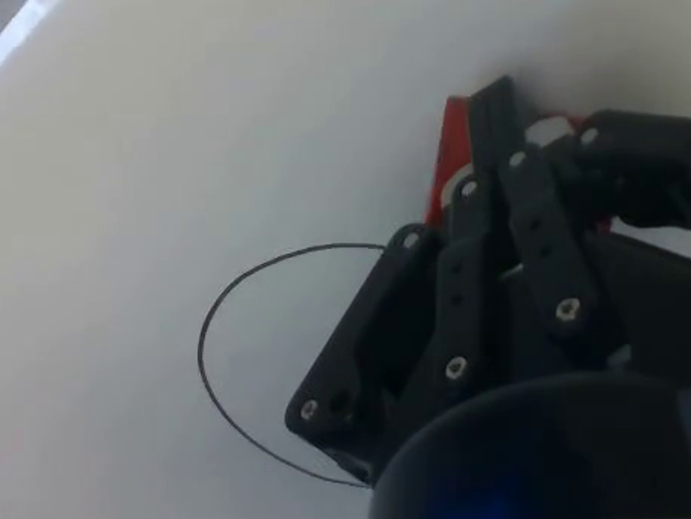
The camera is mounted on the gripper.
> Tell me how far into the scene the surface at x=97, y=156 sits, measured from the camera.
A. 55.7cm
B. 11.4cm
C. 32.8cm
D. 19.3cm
C
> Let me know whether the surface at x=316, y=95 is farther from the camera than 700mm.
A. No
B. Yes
A
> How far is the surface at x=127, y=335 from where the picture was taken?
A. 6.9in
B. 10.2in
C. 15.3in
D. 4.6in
C
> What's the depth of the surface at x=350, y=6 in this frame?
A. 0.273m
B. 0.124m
A
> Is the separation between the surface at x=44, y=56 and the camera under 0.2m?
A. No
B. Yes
A
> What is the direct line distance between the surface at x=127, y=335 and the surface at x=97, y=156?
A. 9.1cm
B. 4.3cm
A
